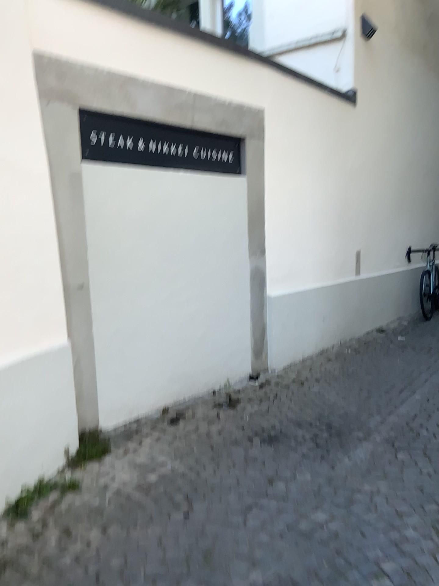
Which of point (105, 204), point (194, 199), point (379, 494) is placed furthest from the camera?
point (194, 199)

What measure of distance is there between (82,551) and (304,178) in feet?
11.6

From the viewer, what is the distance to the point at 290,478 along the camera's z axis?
2.36 metres

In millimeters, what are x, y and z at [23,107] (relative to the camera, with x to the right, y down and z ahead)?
(-938, -857, 2340)

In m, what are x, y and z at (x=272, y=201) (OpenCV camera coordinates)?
(0.44, -0.70, 4.03)

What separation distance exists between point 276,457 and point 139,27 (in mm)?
2625

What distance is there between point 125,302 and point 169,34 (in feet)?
5.70

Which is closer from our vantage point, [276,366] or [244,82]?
[244,82]

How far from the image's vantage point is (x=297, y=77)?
4.30m

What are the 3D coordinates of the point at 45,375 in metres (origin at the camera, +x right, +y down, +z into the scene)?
(-0.85, 0.44, 2.39)

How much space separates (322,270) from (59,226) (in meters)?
2.92

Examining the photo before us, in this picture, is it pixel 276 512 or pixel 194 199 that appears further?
pixel 194 199

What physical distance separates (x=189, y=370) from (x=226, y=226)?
110 cm

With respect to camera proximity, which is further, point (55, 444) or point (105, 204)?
point (105, 204)

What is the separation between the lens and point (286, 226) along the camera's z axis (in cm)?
423

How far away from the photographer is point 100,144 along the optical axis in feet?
9.26

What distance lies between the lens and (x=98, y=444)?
8.71ft

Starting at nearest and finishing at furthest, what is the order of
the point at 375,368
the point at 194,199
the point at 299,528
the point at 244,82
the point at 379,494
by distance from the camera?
1. the point at 299,528
2. the point at 379,494
3. the point at 194,199
4. the point at 244,82
5. the point at 375,368

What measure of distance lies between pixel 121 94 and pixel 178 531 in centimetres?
235

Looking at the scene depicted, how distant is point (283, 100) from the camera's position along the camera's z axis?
4.13 m

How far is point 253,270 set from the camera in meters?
3.94

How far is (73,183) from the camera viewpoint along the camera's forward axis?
8.84 feet

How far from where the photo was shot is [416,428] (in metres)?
2.93
